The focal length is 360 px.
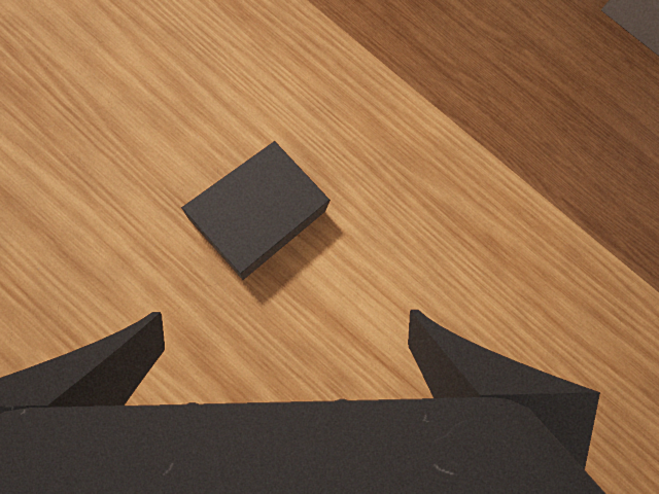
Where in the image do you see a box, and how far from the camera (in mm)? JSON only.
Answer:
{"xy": [256, 209], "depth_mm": 268}

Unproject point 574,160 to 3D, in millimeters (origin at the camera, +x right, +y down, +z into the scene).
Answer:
(943, -336, 1376)

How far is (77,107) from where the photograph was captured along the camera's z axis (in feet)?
0.963

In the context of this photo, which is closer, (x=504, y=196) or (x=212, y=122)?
(x=212, y=122)

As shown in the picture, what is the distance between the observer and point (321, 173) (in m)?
0.314

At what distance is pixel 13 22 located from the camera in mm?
304

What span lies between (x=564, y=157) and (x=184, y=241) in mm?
1530

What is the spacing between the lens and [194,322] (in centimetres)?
26.6

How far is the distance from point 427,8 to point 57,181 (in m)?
1.616

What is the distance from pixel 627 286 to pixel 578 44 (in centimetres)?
170.8

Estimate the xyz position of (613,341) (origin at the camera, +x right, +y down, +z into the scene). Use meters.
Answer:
(0.253, 0.084, 0.318)

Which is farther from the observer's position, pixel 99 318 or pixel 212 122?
pixel 212 122

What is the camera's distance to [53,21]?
31.0cm

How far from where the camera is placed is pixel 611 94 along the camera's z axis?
149.8 centimetres

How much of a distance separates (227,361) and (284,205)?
12.4cm

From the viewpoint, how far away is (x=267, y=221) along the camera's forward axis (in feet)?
0.874

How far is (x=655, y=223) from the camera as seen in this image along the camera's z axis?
1361 mm

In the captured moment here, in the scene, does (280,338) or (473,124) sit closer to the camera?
(280,338)
